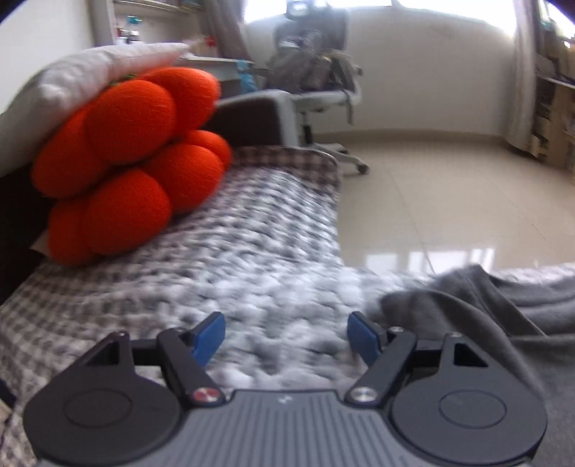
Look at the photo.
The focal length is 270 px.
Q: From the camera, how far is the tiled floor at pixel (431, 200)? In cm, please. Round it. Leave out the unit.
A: 107
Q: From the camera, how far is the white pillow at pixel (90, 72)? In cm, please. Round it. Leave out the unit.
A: 23
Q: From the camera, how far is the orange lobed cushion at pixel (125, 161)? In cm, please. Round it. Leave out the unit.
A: 30
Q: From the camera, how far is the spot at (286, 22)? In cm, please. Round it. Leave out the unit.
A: 120
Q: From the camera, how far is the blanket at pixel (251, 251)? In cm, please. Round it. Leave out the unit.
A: 30
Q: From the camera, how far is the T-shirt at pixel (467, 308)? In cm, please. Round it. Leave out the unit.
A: 14
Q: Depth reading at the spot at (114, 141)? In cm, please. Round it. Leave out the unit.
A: 27
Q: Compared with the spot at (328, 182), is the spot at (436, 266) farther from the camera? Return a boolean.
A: True
